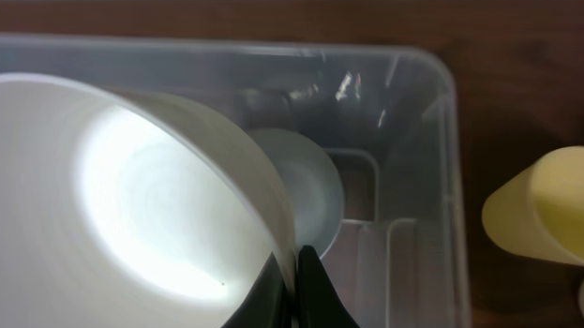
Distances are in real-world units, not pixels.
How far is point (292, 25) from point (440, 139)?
25.9 centimetres

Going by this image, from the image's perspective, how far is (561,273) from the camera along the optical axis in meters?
0.252

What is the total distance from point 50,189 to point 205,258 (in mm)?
69

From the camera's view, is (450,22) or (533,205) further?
(450,22)

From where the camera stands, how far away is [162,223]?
0.130 m

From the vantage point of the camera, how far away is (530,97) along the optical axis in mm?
304

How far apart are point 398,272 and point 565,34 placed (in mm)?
334

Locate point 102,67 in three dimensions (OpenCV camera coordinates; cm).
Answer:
(-12.8, -6.5, 20.2)

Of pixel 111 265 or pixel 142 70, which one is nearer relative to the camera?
pixel 111 265

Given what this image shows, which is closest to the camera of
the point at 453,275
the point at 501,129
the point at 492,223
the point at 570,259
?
the point at 453,275

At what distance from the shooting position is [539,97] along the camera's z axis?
30.3 cm

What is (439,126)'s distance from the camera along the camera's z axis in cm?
16.1

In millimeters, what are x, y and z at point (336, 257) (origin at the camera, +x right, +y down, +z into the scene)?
(39, 82, 270)

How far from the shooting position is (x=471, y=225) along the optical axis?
27.0 cm

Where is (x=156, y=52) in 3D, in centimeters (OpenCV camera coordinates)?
(-8.6, -7.1, 19.0)

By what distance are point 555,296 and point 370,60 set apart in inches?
9.75

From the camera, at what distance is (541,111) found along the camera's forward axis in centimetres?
29.9

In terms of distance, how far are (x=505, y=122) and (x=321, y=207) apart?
21.8cm

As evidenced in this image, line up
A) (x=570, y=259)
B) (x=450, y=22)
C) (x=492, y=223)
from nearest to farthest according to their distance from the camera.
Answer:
(x=570, y=259)
(x=492, y=223)
(x=450, y=22)

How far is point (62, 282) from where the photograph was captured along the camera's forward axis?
0.406 feet

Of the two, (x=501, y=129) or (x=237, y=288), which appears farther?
(x=501, y=129)

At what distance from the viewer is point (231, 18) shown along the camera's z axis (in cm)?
36.7

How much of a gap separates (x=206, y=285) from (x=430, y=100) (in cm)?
15.4
